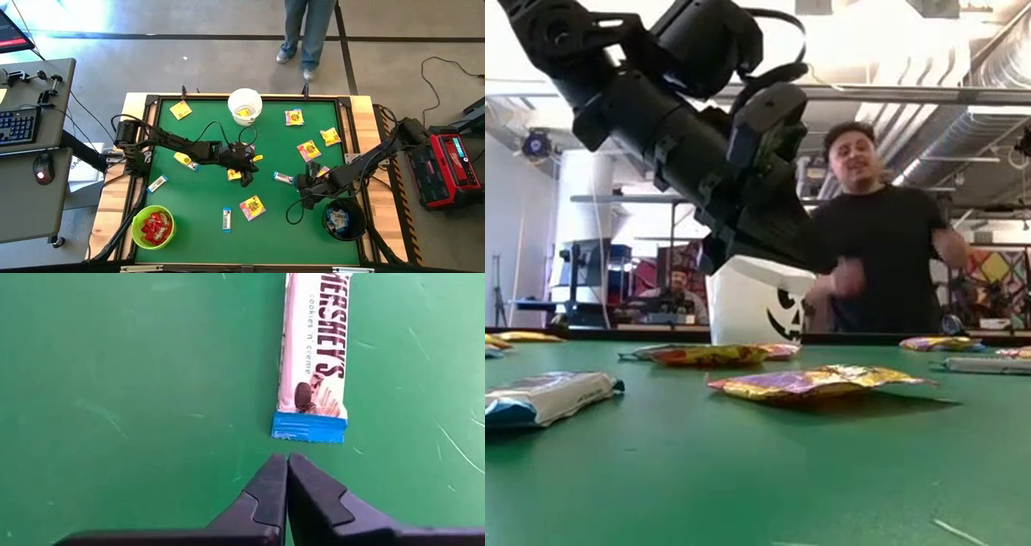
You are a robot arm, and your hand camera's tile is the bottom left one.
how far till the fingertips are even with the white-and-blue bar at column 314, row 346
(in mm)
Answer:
36mm
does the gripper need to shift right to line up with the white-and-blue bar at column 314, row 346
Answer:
yes
